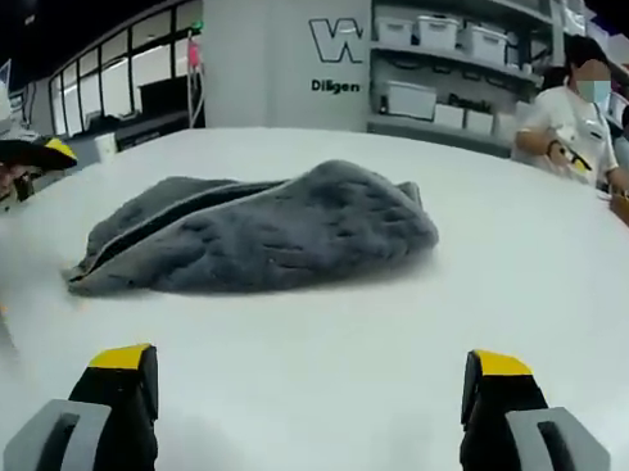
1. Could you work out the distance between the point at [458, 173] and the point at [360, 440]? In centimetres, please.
Around 57.0 centimetres.
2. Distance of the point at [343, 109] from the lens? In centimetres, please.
The point at [343, 109] sits about 235.7 centimetres away.
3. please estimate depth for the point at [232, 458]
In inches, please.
4.0 inches.
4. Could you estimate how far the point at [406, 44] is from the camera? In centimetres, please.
Depth: 155.9 centimetres.
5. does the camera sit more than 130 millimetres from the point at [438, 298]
Yes.
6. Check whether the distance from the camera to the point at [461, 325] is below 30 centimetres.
Yes.
